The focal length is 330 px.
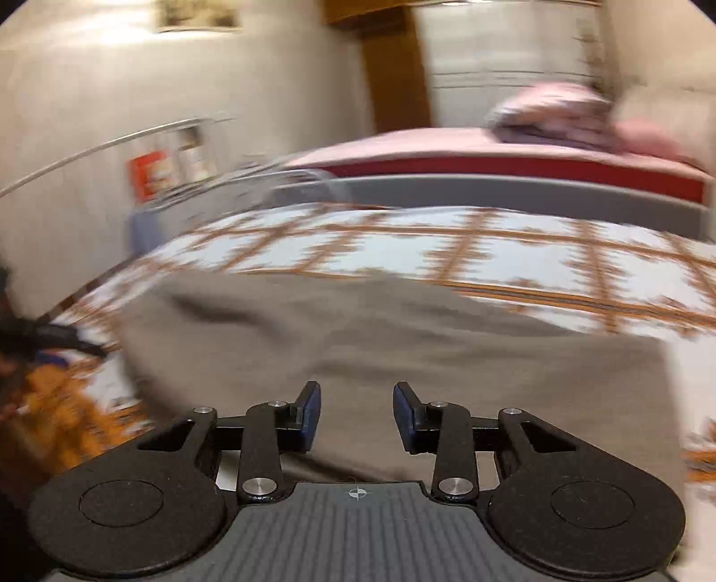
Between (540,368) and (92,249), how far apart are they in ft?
8.286

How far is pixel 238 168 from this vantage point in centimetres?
260.0

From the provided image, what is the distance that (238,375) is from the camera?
26.2cm

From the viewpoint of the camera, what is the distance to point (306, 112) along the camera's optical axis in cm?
320.6

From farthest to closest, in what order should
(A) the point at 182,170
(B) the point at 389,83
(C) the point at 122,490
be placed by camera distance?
(B) the point at 389,83, (A) the point at 182,170, (C) the point at 122,490

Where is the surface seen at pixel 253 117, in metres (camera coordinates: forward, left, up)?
(2.667, 1.006, 1.812)

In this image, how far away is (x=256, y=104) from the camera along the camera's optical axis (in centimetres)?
264.4

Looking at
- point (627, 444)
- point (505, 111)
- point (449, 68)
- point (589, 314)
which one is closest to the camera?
point (627, 444)

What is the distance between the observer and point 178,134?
6.867ft

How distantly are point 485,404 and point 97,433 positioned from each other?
1.110ft

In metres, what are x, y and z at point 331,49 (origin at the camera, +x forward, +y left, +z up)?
(3.287, 0.360, 3.322)

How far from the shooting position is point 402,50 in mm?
3124

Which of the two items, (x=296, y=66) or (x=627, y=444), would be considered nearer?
(x=627, y=444)

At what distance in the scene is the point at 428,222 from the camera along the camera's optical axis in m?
0.543

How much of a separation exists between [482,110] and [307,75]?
1998 mm

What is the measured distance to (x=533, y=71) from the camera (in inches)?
97.53

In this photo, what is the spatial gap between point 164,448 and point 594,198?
1168mm

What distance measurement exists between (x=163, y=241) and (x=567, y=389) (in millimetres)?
2114

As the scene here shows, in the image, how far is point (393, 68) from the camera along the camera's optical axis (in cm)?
331.2

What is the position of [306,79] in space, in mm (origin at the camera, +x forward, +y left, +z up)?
(3085, 604, 2608)

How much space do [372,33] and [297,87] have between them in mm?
1357

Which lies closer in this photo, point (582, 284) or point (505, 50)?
point (582, 284)

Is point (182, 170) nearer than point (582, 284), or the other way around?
point (582, 284)
